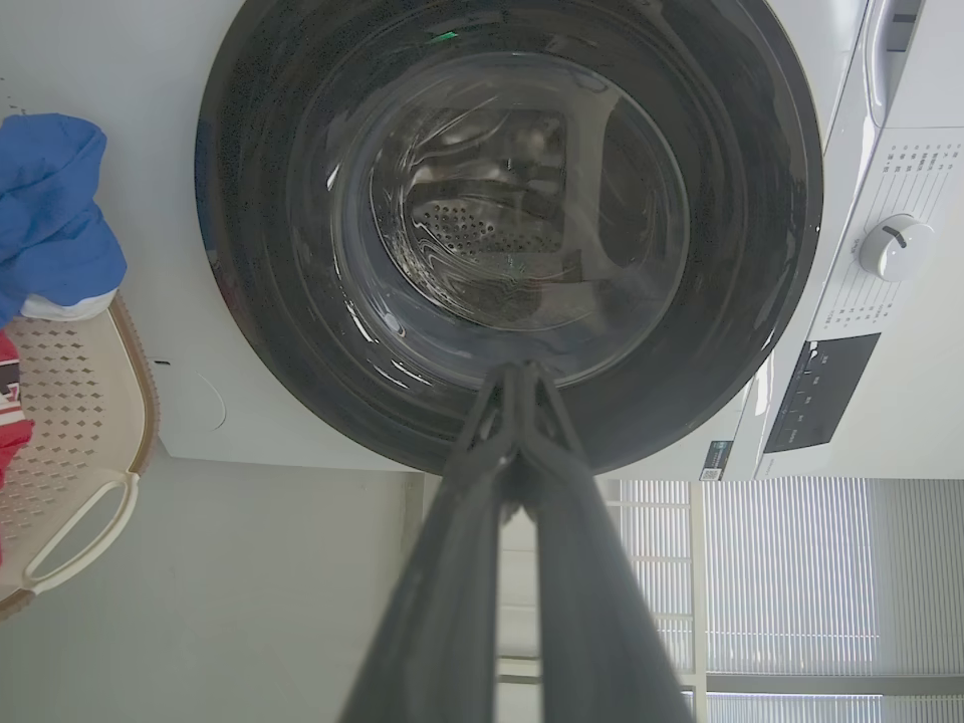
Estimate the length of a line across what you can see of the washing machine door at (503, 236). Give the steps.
Real size ≈ 48.4 cm
Endpoints: (214, 236), (816, 236)
Apparent size = 816 - 214 = 602 px
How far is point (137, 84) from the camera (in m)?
0.38
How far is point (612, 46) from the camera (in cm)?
34.3
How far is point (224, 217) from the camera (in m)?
0.40
